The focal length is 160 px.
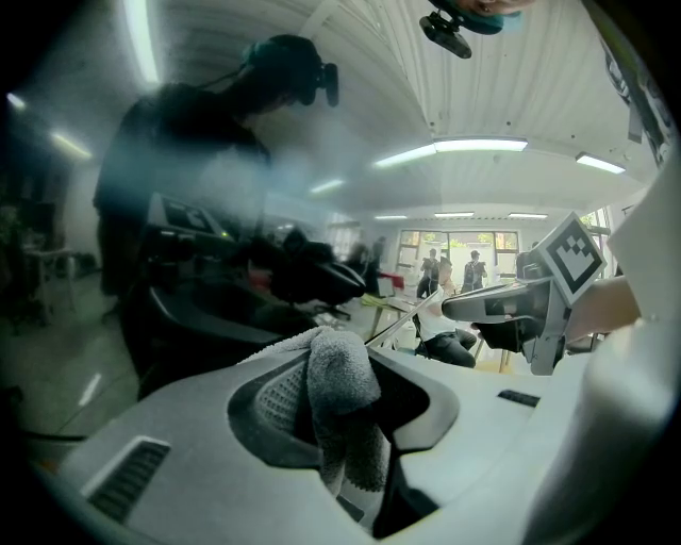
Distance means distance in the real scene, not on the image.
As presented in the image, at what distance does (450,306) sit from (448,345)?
1495 millimetres

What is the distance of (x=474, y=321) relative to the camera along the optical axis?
0.16m

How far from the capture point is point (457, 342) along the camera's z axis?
1.25 meters

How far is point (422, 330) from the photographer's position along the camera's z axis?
1.44m

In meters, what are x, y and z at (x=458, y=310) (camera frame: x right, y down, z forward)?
(0.157, 0.055, 0.179)

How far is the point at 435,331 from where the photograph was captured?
1355 mm

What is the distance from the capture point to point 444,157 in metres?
2.11

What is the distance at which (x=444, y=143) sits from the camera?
137.6cm

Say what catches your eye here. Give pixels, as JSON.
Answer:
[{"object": "folded grey cloth", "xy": [343, 395]}]

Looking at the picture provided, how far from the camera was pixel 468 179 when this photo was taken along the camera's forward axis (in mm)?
2525

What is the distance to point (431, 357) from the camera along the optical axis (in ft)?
4.37

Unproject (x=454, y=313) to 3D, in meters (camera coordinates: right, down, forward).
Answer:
(0.154, 0.060, 0.182)
